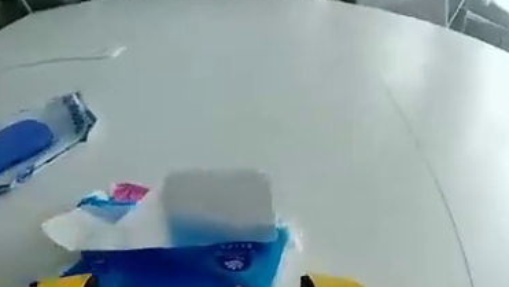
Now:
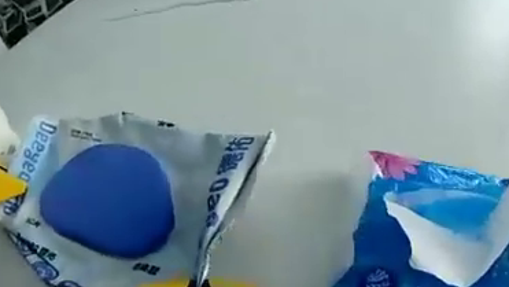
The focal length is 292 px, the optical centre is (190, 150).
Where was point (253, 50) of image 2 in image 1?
[93, 105]
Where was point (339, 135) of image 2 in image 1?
[124, 173]
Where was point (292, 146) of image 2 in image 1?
[89, 180]
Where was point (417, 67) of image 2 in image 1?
[221, 117]
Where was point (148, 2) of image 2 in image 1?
[41, 51]
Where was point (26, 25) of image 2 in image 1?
out of view
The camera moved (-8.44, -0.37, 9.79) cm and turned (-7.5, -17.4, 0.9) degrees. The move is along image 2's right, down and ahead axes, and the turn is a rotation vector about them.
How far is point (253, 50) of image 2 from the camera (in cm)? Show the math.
Match in image 1: (93, 105)
Lens distortion: too large to triangulate
Estimated depth ≈ 30.0 cm
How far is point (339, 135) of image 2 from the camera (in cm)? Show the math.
Match in image 1: (124, 173)
Lens distortion: too large to triangulate
Estimated depth ≈ 19.0 cm
